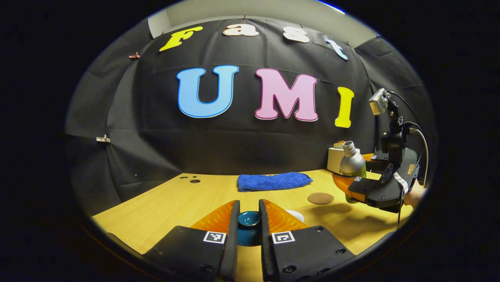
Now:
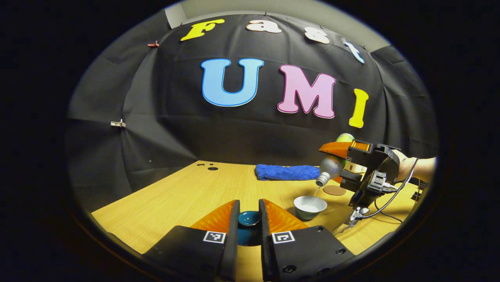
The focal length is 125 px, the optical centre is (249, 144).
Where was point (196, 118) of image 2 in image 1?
[174, 130]
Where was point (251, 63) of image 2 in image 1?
[225, 70]
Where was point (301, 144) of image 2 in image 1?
[284, 151]
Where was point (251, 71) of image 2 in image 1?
[226, 78]
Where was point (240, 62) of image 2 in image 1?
[215, 70]
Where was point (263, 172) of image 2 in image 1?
[244, 183]
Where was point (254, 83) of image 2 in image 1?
[229, 91]
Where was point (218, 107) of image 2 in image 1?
[194, 119]
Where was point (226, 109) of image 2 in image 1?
[203, 120]
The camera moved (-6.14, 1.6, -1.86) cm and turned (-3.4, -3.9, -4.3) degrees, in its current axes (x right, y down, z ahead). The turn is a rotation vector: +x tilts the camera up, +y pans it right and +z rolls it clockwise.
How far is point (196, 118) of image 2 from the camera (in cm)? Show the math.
Match in image 1: (174, 130)
Lens distortion: too large to triangulate
Estimated depth ~ 61.1 cm
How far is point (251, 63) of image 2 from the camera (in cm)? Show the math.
Match in image 1: (225, 70)
Lens distortion: too large to triangulate
Estimated depth ~ 54.8 cm
